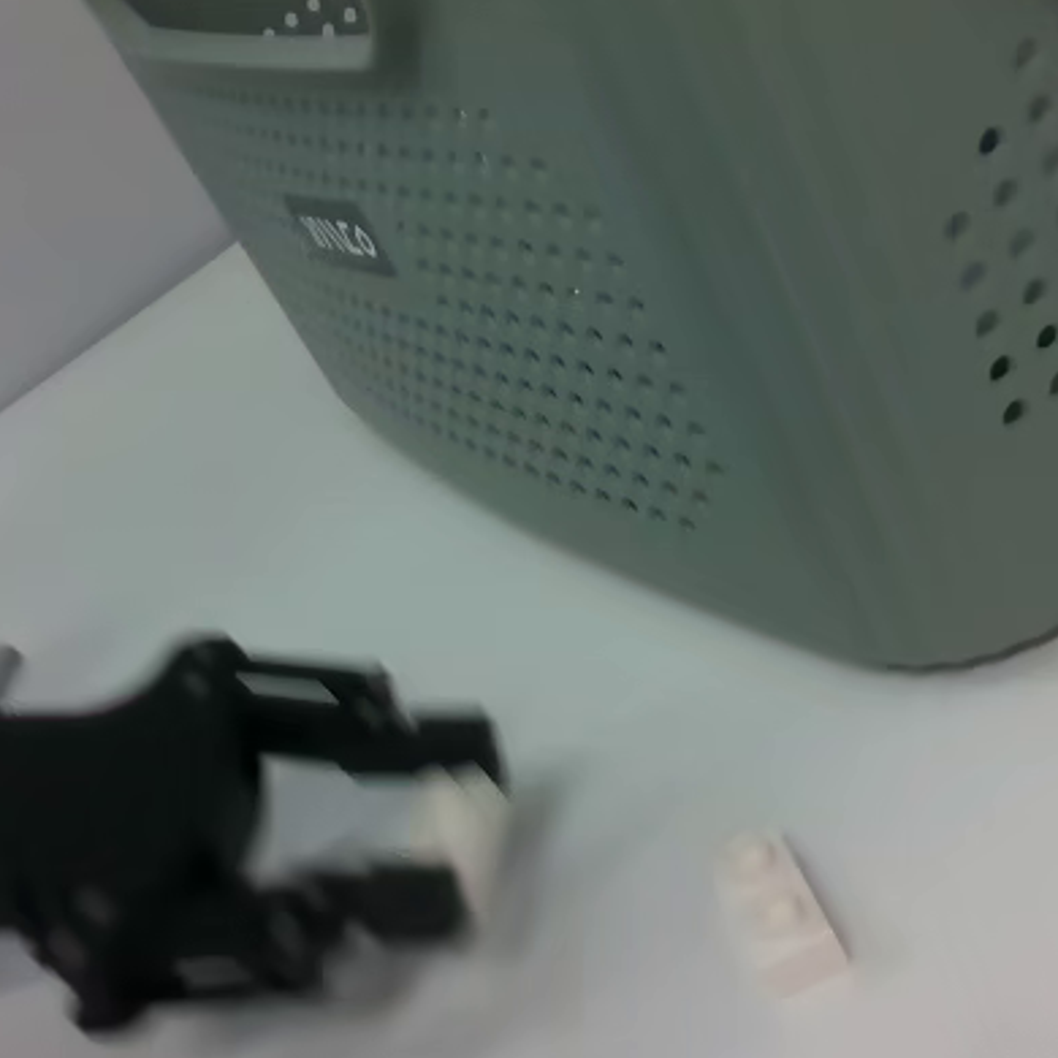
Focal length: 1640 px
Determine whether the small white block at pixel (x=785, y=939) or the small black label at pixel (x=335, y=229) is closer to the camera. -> the small white block
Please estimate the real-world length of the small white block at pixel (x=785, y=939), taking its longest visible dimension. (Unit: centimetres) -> ~3.3 cm
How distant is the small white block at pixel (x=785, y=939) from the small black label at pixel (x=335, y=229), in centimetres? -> ~21.7 cm
